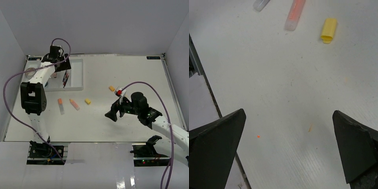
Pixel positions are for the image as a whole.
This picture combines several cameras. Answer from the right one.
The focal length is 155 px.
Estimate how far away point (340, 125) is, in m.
0.129
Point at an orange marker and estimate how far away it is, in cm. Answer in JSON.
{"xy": [295, 13], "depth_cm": 31.5}
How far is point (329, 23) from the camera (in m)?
0.285
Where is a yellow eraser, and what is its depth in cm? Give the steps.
Location: (329, 30)
Opposite edges: (325, 43), (332, 18)
Size in pixels = sqrt((332 - 325)^2 + (43 - 18)^2) = 26 px
True size ≈ 4.7 cm
Distance = focal length * true size / size in pixels = 155 * 4.7 / 26 = 28.0 cm
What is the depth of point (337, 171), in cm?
23.8
